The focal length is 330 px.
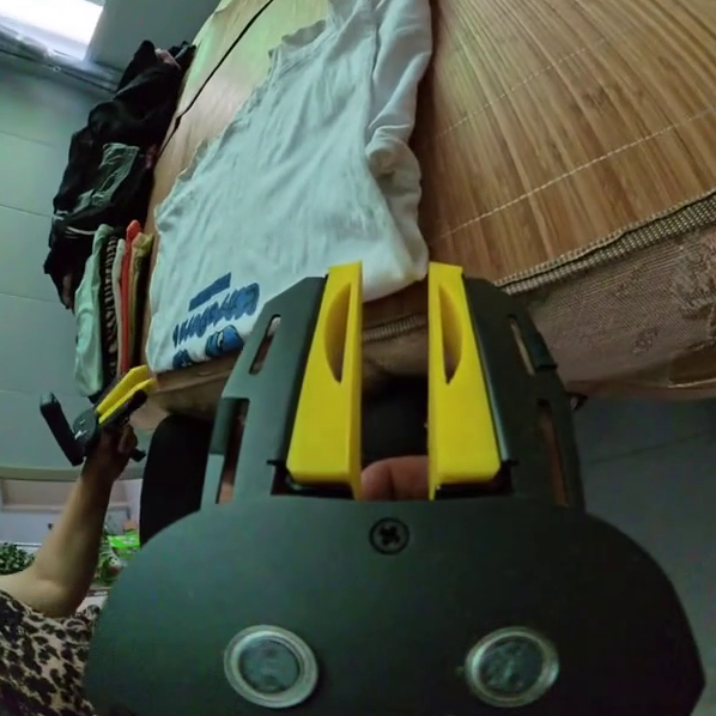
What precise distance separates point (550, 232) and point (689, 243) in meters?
0.064

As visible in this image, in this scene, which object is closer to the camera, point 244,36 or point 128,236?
point 244,36

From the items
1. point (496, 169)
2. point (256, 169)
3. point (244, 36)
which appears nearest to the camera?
point (496, 169)

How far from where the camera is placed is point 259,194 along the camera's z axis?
322 mm

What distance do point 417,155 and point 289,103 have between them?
23.0 centimetres

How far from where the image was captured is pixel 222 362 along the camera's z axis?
36.0cm

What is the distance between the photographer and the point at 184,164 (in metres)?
0.609

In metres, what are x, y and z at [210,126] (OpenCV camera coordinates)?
(-0.310, -0.432, 0.521)

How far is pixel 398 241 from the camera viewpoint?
0.556ft

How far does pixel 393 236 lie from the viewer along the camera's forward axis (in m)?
0.170

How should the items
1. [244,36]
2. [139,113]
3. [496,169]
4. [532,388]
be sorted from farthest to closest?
[139,113] > [244,36] > [496,169] > [532,388]

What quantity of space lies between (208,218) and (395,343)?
1.232 feet

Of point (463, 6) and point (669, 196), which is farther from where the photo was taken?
point (463, 6)

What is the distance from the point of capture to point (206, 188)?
45.6cm

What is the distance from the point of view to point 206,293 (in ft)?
1.313

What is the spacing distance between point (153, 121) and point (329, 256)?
3.833 ft

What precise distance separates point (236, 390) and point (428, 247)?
14.0cm

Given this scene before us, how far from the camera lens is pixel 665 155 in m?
0.082

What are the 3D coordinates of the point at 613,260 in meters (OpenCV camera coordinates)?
(0.107, -0.036, 0.109)

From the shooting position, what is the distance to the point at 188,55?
2.956 feet

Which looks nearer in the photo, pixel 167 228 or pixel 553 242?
pixel 553 242

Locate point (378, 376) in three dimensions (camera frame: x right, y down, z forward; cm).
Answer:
(1.4, 1.3, 22.8)

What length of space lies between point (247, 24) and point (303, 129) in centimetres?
58.5
